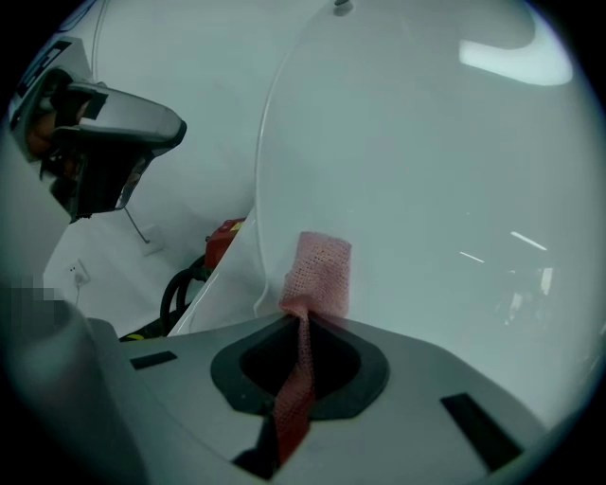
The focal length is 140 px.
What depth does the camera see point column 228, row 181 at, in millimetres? Point column 228, row 181 sits about 523 mm away.
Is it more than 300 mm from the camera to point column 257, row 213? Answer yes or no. no
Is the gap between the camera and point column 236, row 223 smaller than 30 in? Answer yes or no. yes
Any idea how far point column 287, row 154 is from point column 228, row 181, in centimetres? It's about 55.8 cm.
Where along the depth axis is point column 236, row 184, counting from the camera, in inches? Somewhere near 21.7 in.
